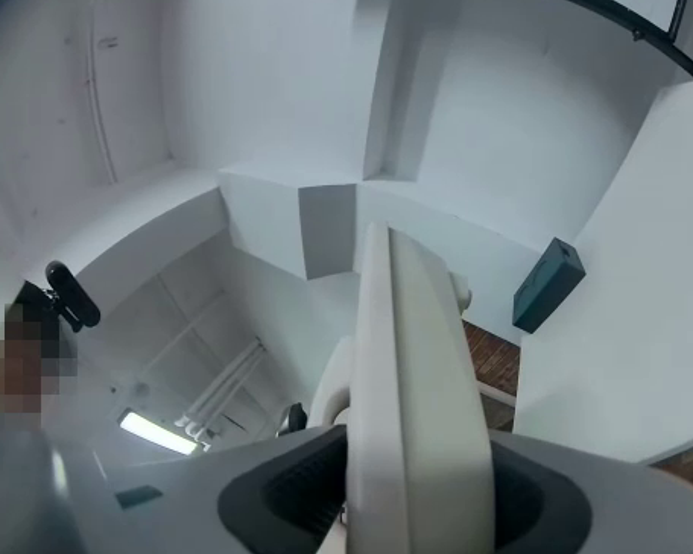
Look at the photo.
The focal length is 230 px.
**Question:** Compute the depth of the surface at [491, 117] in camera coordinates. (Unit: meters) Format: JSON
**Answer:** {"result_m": 0.563}

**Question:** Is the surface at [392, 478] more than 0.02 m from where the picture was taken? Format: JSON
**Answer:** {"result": true}

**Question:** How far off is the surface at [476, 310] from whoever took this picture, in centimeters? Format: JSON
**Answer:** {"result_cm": 76.9}

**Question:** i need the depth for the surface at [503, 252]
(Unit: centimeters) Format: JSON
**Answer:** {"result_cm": 60.7}

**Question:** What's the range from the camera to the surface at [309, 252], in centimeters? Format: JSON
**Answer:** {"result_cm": 91.0}

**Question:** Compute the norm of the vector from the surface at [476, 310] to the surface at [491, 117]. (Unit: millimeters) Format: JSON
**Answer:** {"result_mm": 674}

